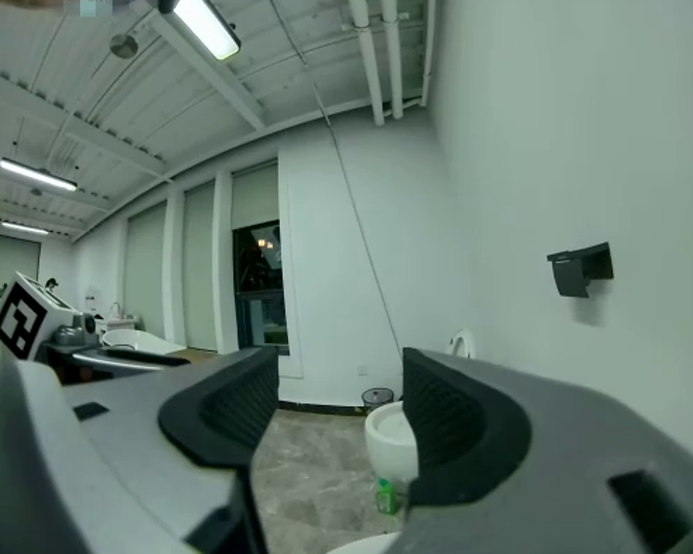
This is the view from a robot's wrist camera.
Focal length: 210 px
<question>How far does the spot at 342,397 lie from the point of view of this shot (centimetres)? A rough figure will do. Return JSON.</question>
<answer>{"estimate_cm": 172}</answer>
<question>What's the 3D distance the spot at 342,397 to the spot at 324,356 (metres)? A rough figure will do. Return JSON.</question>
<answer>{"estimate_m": 0.39}</answer>
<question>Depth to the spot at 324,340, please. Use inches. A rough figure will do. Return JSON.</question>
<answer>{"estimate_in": 70}</answer>
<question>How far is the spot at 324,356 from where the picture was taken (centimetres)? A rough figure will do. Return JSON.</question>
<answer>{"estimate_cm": 177}</answer>
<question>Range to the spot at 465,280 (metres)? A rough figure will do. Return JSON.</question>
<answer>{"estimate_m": 1.52}</answer>
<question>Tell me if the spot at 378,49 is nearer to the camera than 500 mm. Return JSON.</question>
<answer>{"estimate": false}</answer>
